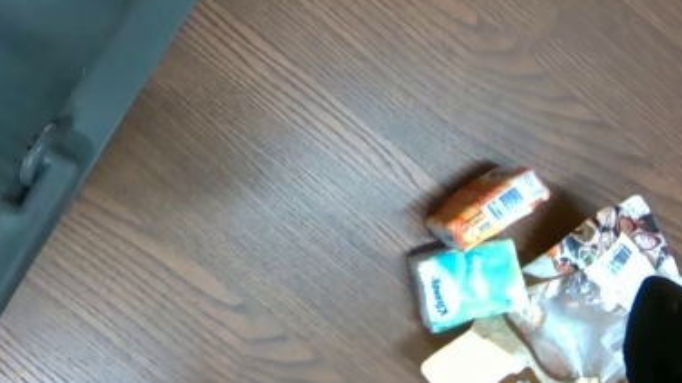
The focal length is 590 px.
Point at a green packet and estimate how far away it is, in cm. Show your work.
Location: (468, 282)
Endpoints: (420, 295), (520, 269)
Apparent size = sqrt((520 - 420)^2 + (295 - 269)^2) = 103 px
Real size ≈ 7.6 cm
Depth = focal length * real size / apparent size = 590 * 7.6 / 103 = 43.5 cm
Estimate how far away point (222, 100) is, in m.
0.444
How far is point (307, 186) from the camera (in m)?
0.447
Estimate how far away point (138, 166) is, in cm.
43.7
